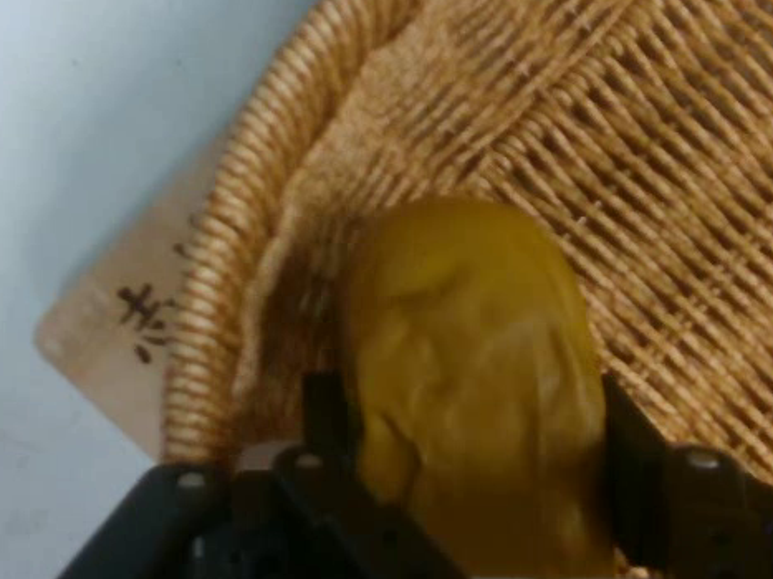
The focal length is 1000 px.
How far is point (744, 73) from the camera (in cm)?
23.3
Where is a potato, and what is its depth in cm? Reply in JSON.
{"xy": [479, 376], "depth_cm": 15.8}
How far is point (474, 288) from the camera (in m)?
0.164
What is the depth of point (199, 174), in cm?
24.6
